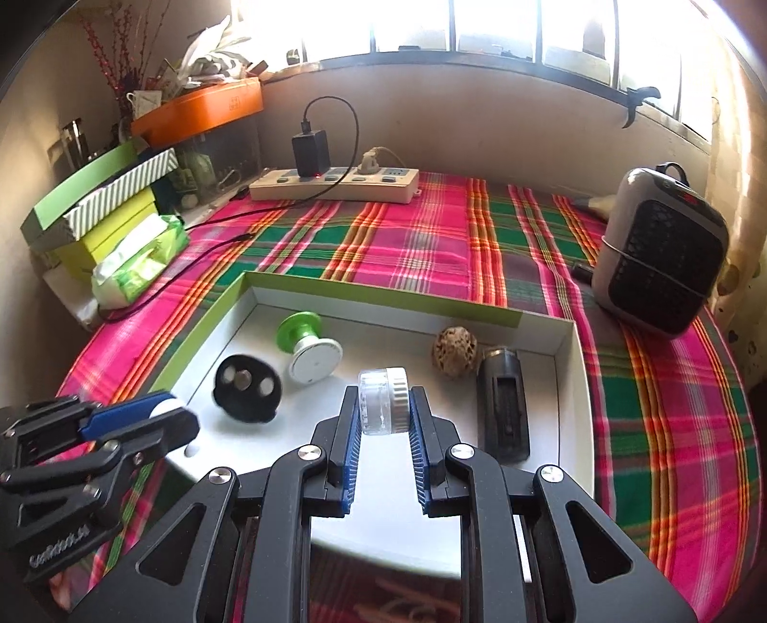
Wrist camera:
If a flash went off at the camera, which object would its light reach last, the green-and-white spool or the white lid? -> the green-and-white spool
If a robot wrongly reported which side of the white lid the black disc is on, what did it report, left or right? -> right
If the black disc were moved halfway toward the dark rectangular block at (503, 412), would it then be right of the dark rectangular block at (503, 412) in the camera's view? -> no
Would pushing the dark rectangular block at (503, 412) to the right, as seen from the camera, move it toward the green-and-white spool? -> no
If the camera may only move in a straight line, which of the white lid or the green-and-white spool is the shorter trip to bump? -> the white lid
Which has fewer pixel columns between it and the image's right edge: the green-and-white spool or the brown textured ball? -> the brown textured ball
